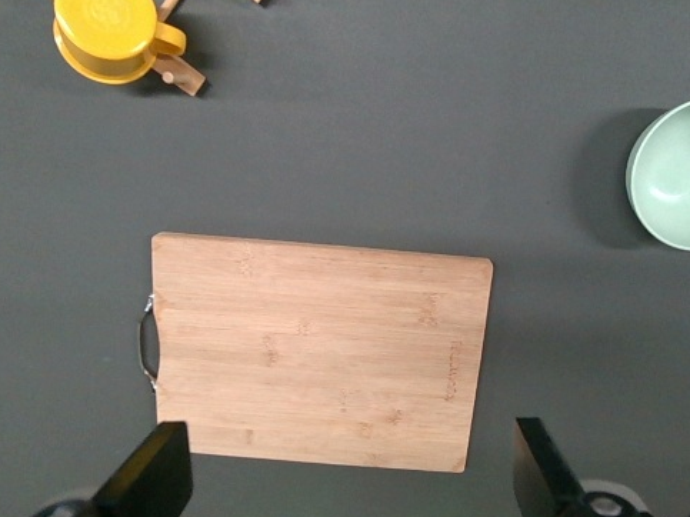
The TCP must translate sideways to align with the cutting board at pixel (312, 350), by sixty-seven millimetres left.
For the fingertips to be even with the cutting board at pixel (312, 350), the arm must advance three hundred eighty-nine millimetres.
